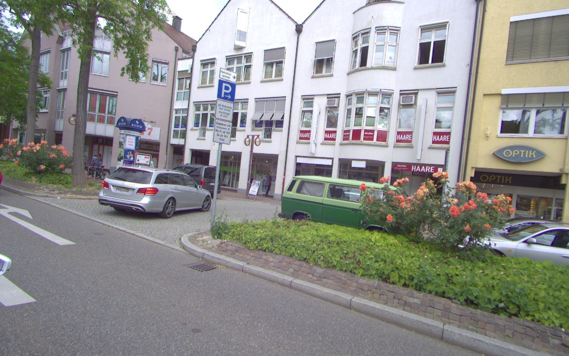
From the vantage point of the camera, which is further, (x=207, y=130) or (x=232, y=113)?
(x=207, y=130)

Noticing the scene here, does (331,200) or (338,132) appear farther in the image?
(338,132)

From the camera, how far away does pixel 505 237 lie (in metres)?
7.76

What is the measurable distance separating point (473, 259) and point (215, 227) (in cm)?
657

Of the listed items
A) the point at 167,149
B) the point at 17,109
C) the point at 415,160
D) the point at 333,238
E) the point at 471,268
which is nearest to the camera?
the point at 471,268

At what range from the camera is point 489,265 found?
4735 mm

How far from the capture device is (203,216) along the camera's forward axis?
1076cm

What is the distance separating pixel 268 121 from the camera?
23.6 metres

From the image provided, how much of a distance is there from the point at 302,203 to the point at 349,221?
1.68 m

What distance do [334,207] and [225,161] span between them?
735 inches

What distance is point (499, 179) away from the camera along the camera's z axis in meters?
15.8

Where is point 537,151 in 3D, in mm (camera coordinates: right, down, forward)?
(11343, -1501, 13180)

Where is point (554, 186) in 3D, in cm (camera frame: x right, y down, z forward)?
(1350, 3, 1473)

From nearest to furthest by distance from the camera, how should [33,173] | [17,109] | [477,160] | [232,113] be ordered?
[232,113] → [33,173] → [477,160] → [17,109]

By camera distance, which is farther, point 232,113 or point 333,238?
point 232,113

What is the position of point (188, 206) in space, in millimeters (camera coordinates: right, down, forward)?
(-3508, 701, 10583)

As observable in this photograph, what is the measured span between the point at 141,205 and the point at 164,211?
0.85 m

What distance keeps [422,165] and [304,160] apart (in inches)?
279

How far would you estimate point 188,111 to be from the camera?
81.6ft

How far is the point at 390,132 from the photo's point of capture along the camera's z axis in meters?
16.5

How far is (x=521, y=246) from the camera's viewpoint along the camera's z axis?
23.0ft

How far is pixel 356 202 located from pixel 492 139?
9930mm

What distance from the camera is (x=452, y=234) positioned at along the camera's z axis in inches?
194
